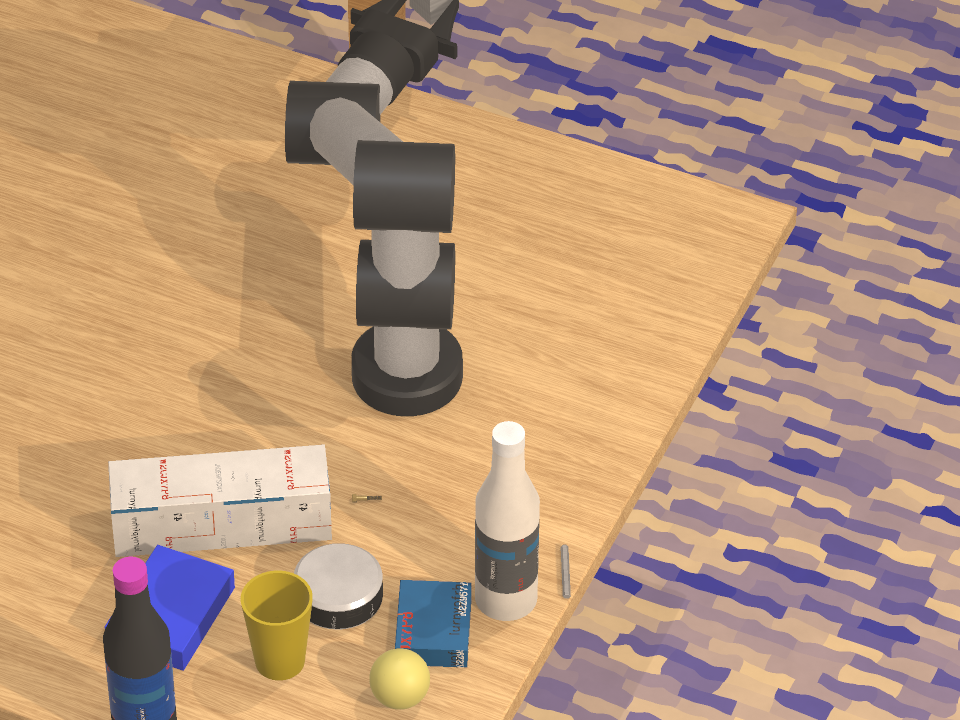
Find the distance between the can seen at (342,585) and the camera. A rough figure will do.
~3.5 m
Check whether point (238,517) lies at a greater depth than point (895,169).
nope
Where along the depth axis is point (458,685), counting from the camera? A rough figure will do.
~3.5 m
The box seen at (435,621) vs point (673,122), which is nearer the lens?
the box seen at (435,621)
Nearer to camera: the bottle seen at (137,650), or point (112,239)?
the bottle seen at (137,650)
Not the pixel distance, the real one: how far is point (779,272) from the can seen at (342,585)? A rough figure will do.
~1.5 m
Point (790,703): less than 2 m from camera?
nope
